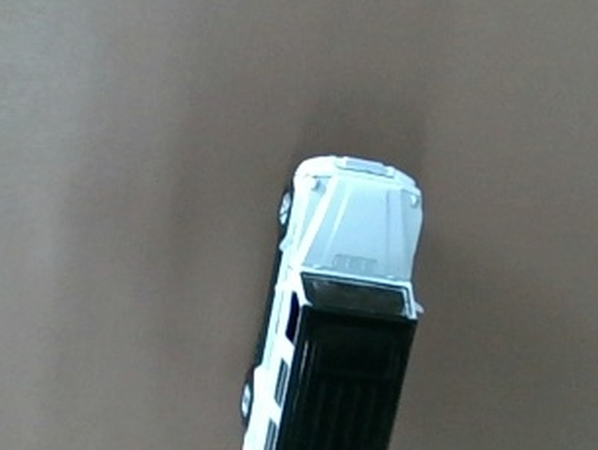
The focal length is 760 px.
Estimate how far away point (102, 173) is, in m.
0.29
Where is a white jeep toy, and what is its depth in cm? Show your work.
Location: (323, 382)
Opposite edges: (267, 319), (409, 347)
Apparent size = √((409 - 267)² + (347 - 319)²) = 145 px
True size ≈ 5.4 cm
Distance = focal length · true size / apparent size = 760 · 5.4 / 145 = 28.3 cm
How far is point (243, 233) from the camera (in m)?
0.30
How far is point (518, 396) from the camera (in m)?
0.34
